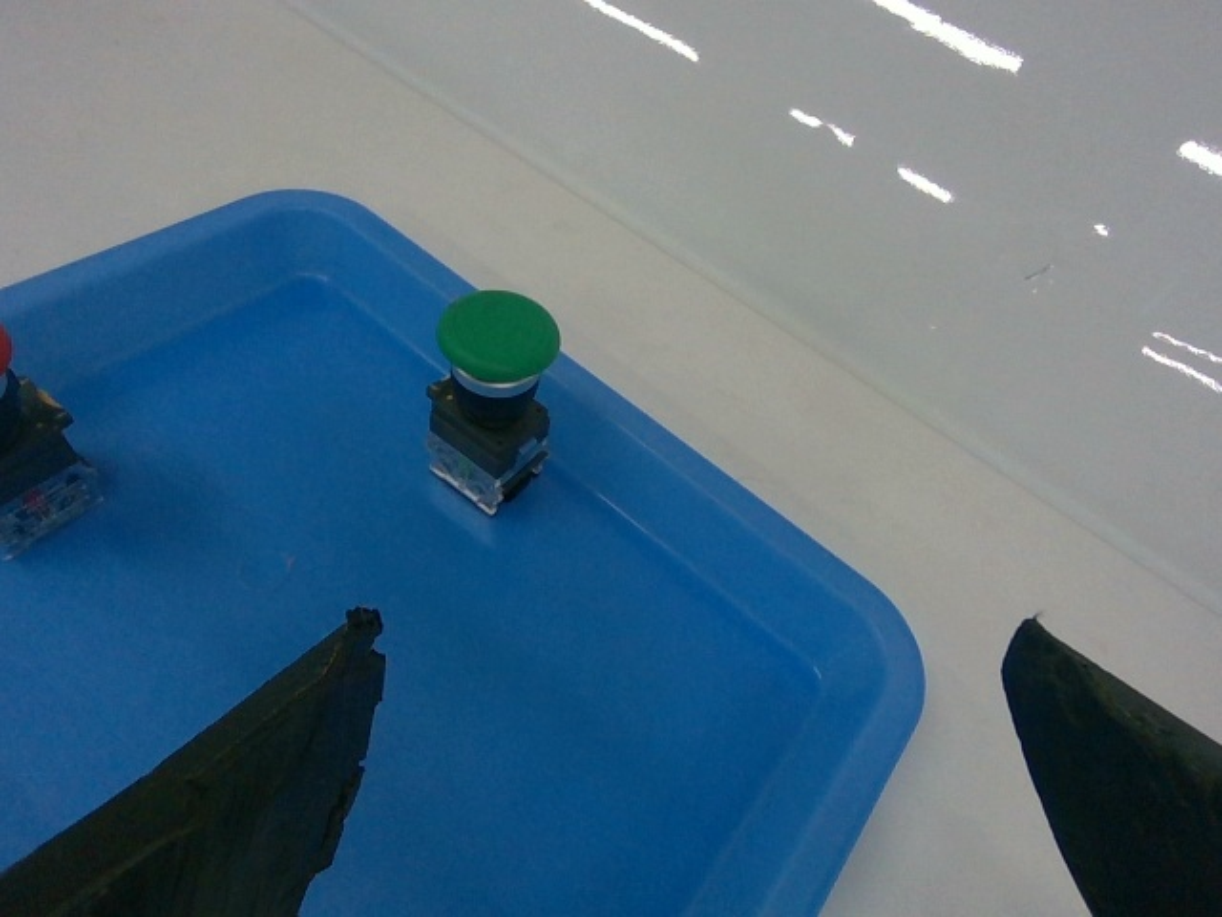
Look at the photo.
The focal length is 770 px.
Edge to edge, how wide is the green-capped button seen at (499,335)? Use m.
0.036
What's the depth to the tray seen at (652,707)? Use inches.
10.1
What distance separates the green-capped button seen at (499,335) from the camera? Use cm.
23.4
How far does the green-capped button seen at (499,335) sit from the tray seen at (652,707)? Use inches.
5.2
